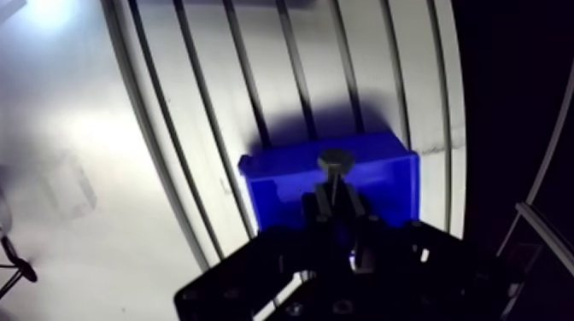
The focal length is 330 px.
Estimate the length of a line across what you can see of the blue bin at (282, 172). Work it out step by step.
Real span: about 16.6 cm
Edge pixels: (246, 183), (418, 178)
Span in the image = sqrt((418 - 246)^2 + (183 - 178)^2) = 172 px
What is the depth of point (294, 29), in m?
0.30
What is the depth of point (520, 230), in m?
1.42
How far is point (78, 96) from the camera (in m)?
0.33
